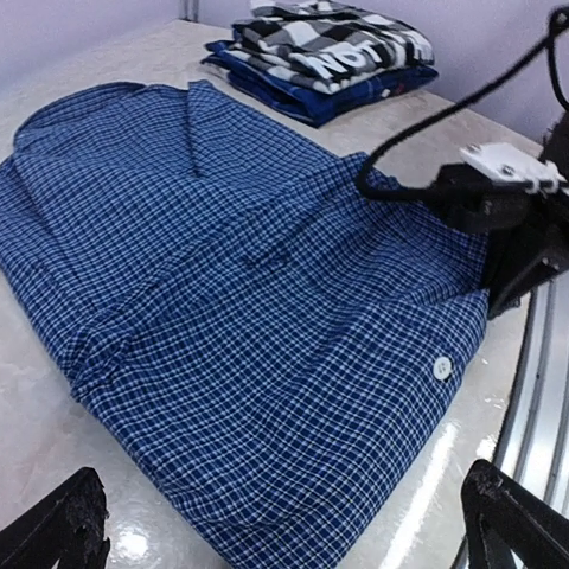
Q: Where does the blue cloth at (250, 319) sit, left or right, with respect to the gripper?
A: Left
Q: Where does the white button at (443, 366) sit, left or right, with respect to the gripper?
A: Right
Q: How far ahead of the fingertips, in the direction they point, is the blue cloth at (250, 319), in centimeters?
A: Approx. 16.3 cm
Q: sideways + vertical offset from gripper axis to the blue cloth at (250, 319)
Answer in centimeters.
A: Left: 1.7 cm, then down: 4.7 cm
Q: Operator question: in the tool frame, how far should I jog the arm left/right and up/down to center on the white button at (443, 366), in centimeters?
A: Right: 9.1 cm, then down: 4.8 cm
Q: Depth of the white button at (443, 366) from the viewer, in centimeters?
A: Approx. 21.5 cm
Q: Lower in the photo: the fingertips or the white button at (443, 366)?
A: The fingertips
